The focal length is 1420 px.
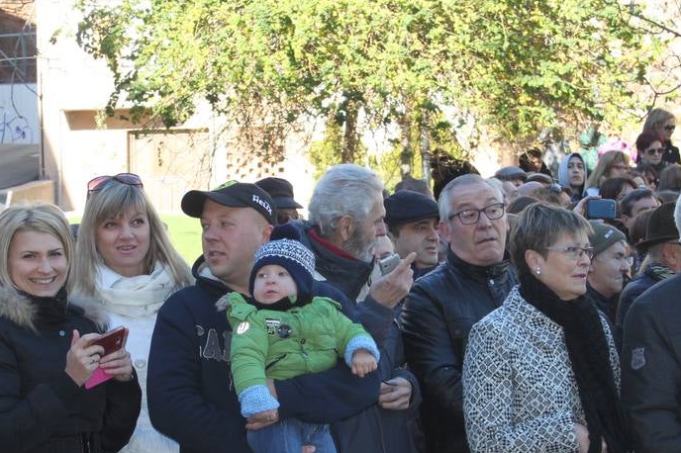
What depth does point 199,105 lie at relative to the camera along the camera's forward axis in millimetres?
30636

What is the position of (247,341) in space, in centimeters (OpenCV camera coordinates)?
(-29, 36, 442)

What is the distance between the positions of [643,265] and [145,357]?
2.43m

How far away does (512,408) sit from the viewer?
192 inches

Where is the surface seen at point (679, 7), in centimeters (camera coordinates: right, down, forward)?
(386, -249, 1629)

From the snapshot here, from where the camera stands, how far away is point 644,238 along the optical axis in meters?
6.46

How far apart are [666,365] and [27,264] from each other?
2.22 metres

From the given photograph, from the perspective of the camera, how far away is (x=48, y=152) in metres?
41.3

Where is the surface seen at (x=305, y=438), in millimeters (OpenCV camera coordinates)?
(-112, 674, 4472)

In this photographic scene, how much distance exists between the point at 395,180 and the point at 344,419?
18.5 meters

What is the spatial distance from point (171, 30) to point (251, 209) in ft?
59.1

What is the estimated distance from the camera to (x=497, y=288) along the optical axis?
5684 millimetres

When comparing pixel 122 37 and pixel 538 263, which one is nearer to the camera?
pixel 538 263

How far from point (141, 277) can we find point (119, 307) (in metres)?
0.14

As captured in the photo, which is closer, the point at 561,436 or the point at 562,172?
the point at 561,436

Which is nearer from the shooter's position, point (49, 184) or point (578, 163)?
point (578, 163)

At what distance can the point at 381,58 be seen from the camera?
66.2 ft

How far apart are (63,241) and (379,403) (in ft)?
4.08

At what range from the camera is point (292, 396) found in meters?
4.39

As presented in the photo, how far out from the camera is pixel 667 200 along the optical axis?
23.2ft

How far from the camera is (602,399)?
4920 mm

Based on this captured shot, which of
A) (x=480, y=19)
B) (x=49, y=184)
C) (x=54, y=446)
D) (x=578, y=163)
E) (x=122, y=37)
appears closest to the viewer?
(x=54, y=446)

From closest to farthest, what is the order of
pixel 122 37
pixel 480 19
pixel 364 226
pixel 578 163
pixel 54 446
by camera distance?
pixel 54 446, pixel 364 226, pixel 578 163, pixel 480 19, pixel 122 37
